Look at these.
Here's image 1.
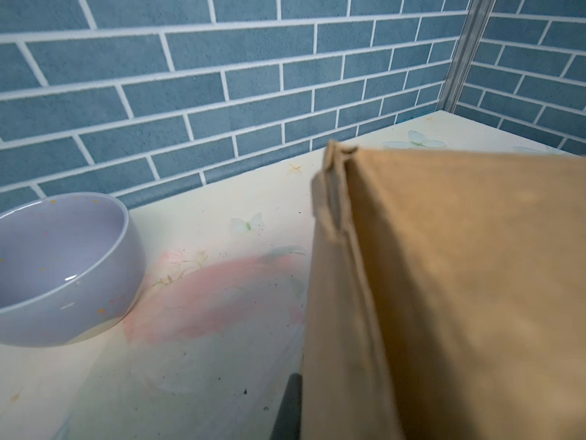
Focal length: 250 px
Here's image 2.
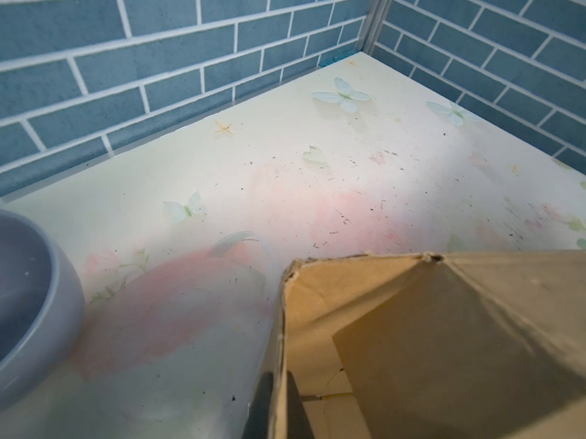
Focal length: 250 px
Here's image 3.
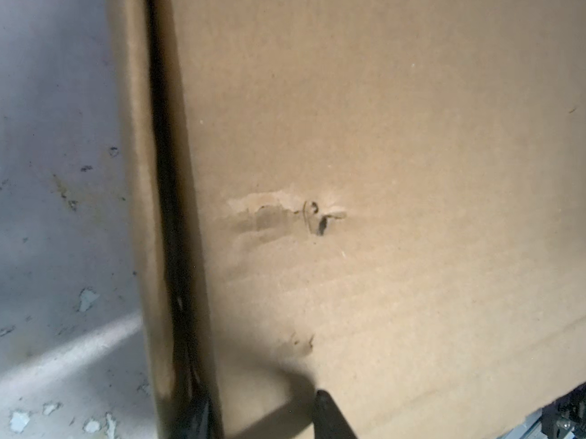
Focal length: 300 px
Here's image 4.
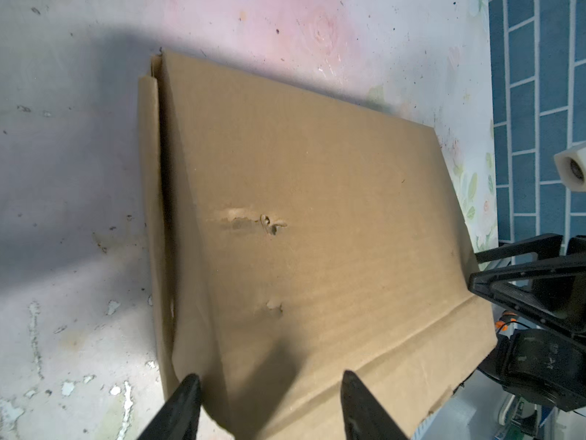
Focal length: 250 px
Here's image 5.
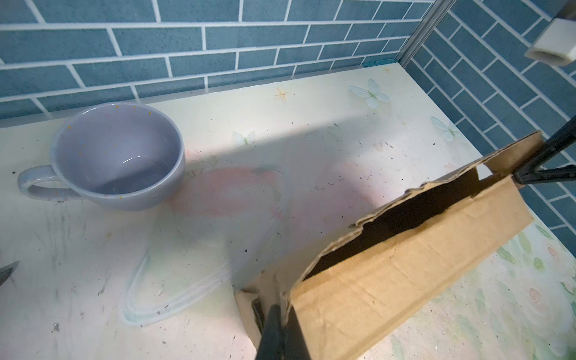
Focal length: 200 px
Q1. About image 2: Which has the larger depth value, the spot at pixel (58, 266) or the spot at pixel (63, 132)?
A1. spot at pixel (63, 132)

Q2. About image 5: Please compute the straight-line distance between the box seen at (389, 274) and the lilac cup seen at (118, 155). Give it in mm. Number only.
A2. 335

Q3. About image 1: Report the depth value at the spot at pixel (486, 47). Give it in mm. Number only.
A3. 577

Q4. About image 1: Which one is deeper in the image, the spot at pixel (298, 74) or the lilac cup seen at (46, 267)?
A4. spot at pixel (298, 74)

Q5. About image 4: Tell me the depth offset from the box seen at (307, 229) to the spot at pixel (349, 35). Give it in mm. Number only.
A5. 150

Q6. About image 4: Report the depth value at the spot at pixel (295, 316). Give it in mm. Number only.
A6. 110

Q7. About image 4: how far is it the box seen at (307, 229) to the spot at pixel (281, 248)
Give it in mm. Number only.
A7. 20

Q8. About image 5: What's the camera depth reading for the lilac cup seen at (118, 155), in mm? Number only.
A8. 272

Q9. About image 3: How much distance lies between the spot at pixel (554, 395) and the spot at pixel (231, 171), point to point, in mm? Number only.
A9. 216

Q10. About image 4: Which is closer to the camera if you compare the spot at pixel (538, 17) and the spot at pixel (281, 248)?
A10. spot at pixel (281, 248)

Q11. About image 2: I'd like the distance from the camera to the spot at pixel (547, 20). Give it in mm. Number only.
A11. 504

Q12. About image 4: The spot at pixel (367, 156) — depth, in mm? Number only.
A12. 191

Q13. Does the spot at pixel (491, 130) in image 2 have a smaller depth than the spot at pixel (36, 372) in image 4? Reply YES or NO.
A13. NO

